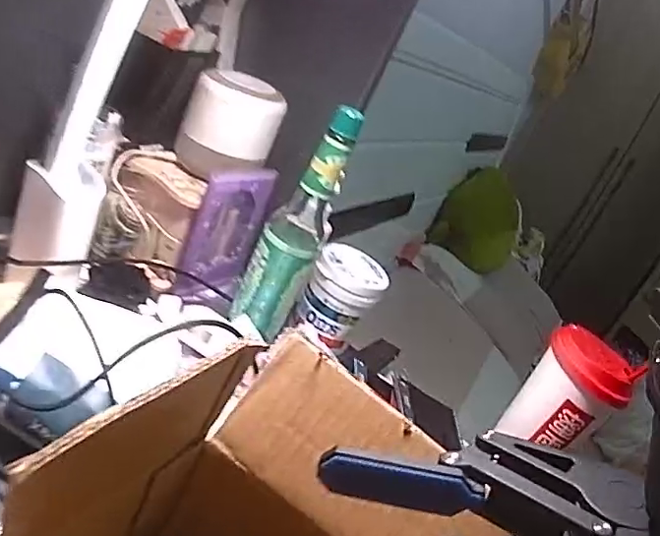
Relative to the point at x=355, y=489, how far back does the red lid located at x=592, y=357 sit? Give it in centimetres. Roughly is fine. 27 cm.
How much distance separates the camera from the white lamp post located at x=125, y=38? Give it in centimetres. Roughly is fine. 37 cm.
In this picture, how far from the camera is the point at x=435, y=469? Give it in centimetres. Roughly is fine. 21 cm.
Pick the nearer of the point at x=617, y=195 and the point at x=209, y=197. The point at x=209, y=197.
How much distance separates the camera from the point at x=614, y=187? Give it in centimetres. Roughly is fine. 252 cm.
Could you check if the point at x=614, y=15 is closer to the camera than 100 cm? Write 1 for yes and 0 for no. 0
